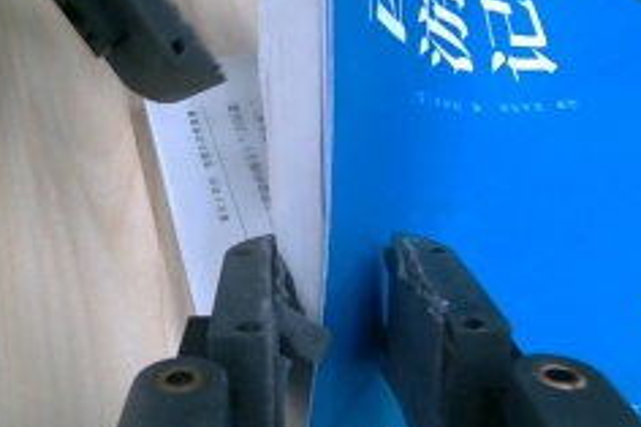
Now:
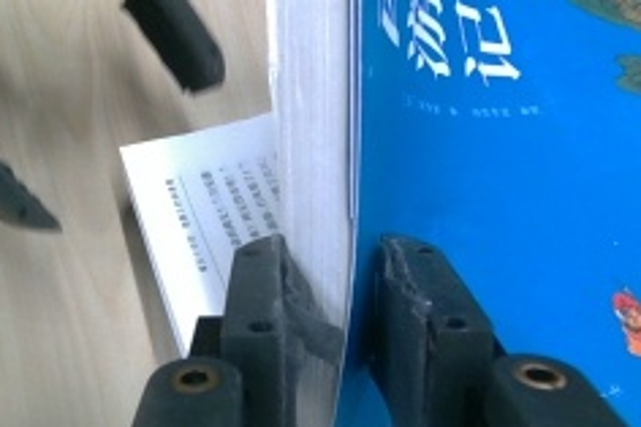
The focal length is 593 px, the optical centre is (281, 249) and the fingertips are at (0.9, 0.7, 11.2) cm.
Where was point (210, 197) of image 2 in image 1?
[237, 133]
